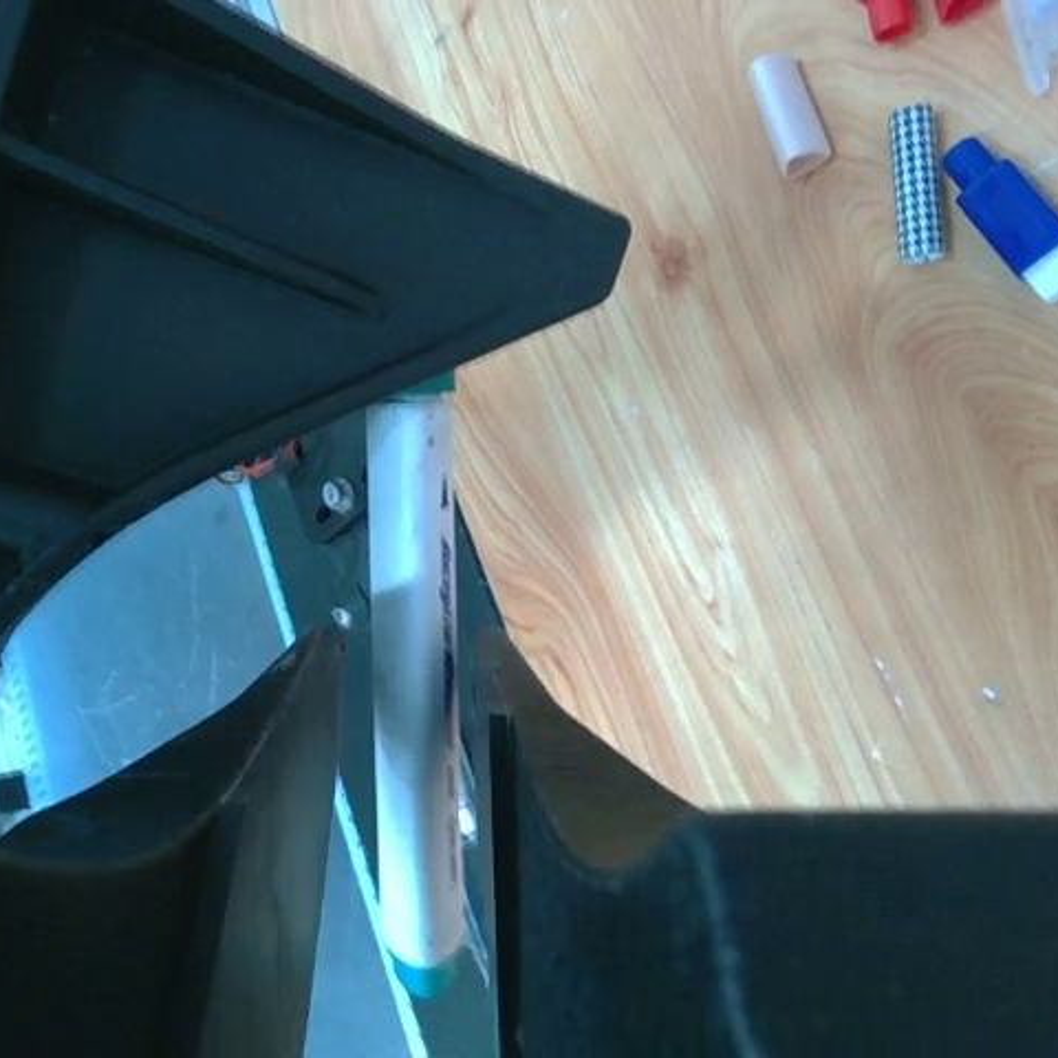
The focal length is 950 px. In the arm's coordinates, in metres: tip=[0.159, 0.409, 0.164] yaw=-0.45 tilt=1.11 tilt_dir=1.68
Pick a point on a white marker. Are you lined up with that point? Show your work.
White marker: at (411, 439)
Going straight down, the gripper lands at: (407, 647)
Offset right in the picture ≈ 0.009 m
Offset up in the picture ≈ 0.032 m
Picture right, in the arm's axes = (cos(yaw), sin(yaw)) = (cos(-0.45), sin(-0.45)) = (0.900, -0.435)
Picture up, in the arm's axes = (-sin(yaw), cos(yaw)) = (0.435, 0.900)
Move = offset right * picture right + offset up * picture up = 0.009 * (0.900, -0.435) + 0.032 * (0.435, 0.900) = (0.022, 0.025) m
Goal = tip + move = (0.159, 0.409) + (0.022, 0.025) = (0.181, 0.434) m
Distance to move = sqrt(0.022^2 + 0.025^2) = 0.033 m
Lined up (within 0.02 m)? 0.033 >= 0.02, so no
